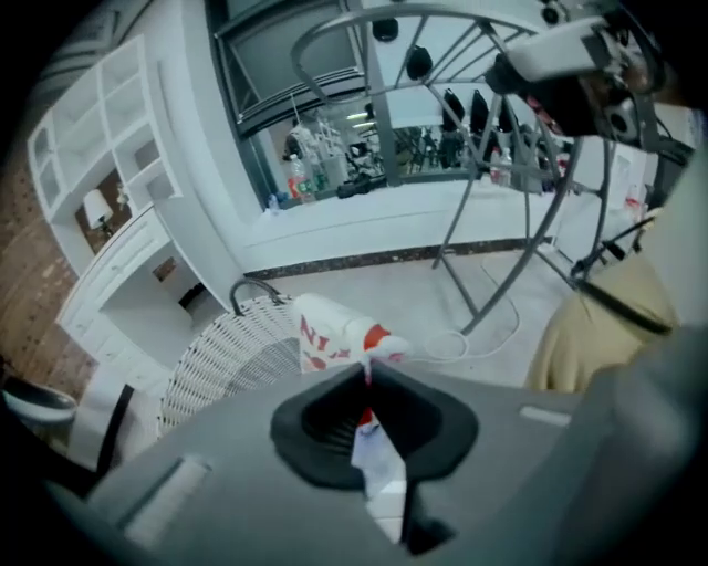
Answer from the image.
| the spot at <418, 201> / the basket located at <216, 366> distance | 100.9 centimetres |
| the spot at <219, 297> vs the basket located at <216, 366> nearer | The basket located at <216, 366> |
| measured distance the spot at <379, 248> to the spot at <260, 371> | 80.0 centimetres |
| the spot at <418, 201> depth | 79.3 centimetres |
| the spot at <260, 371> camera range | 38.2 centimetres |
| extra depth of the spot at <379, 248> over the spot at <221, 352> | 63.0 centimetres |
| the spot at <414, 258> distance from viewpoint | 97.1 centimetres |
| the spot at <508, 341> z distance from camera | 51.2 centimetres |
